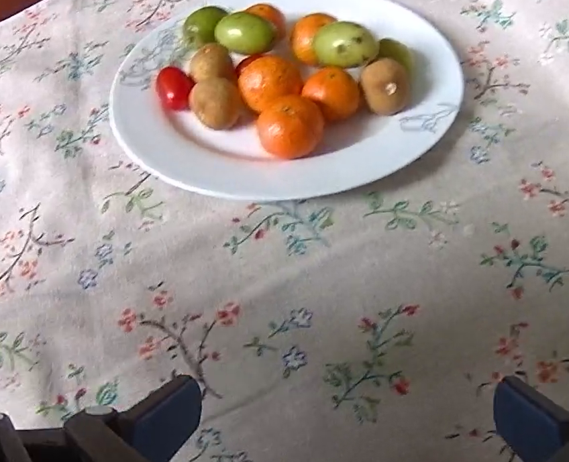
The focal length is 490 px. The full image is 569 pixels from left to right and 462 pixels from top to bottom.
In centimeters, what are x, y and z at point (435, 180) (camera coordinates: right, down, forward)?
(7.5, -2.6, 24.1)

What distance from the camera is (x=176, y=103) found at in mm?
269

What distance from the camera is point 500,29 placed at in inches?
12.51

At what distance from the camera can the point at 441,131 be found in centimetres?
24.1

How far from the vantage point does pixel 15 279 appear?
0.228 m

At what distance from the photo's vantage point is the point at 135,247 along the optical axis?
9.14 inches

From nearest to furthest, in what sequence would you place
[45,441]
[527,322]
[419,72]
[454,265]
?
[45,441], [527,322], [454,265], [419,72]

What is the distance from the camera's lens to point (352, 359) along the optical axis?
19.1 cm

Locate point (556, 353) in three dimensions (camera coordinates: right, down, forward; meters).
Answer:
(0.112, 0.050, 0.181)

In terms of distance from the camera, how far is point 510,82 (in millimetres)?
287

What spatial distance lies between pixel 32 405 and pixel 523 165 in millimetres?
266

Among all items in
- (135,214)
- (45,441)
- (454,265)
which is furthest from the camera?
(135,214)

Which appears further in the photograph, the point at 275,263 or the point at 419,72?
the point at 419,72

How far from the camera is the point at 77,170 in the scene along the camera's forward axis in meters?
0.264

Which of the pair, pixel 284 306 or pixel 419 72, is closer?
pixel 284 306

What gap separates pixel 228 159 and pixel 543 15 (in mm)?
232

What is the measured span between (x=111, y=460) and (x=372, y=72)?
8.91 inches

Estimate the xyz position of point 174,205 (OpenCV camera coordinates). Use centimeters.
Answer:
(-5.4, -1.3, 24.3)

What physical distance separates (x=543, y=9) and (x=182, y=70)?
0.239 metres

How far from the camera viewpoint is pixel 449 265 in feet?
0.694

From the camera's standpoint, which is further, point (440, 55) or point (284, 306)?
point (440, 55)

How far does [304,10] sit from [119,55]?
0.439ft

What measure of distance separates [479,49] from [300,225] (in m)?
0.191
